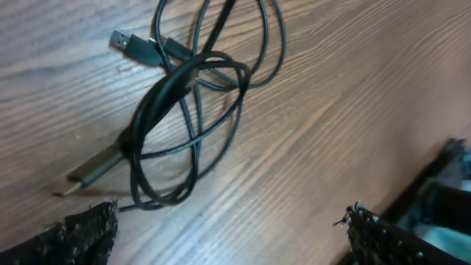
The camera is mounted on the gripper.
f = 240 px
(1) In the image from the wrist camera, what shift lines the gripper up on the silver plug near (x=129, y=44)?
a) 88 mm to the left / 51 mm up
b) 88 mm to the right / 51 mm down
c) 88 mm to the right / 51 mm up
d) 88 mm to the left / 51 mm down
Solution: a
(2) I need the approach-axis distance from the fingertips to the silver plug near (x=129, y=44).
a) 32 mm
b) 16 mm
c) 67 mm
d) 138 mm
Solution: d
